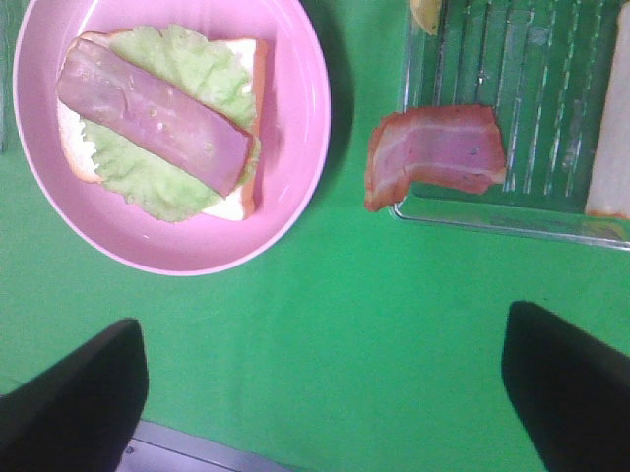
The lateral move that lines the hand up with the bread slice @ column 237, row 206 is 4.3 cm left.
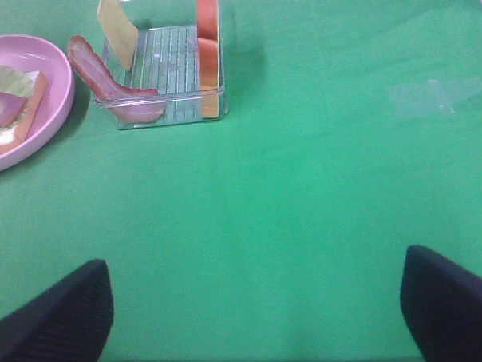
The lateral move that lines the hand up with the bread slice @ column 10, row 137 is 23.6 cm left.
